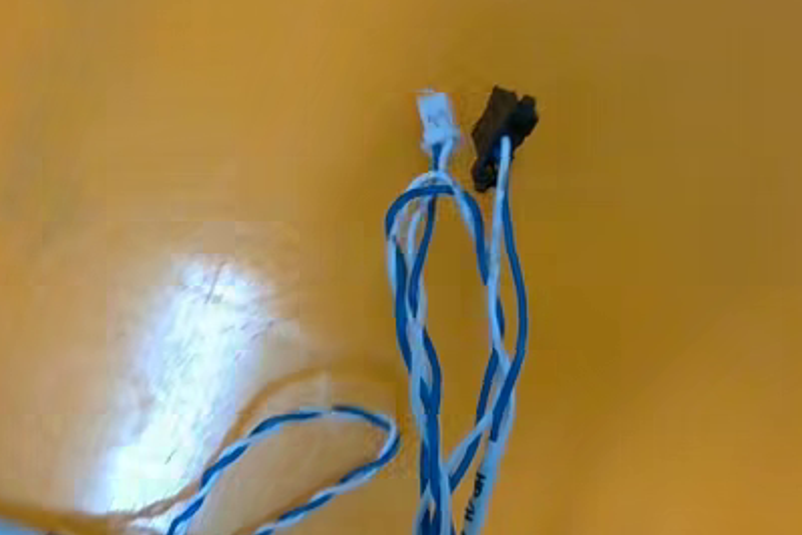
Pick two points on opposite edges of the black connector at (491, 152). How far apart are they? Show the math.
Actual span ≈ 1.5 cm
Endpoints: (475, 186), (520, 96)
Apparent span = sqrt((520 - 475)^2 + (186 - 96)^2) = 101 px
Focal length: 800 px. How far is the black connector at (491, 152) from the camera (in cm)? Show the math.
Depth = focal length * actual span / apparent span = 800 * 1.5 / 101 = 11.9 cm
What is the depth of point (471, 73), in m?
0.119
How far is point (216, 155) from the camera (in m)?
0.125
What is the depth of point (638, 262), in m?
0.129
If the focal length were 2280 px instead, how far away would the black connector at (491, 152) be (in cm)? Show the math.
Depth = focal length * actual span / apparent span = 2280 * 1.5 / 101 = 33.9 cm
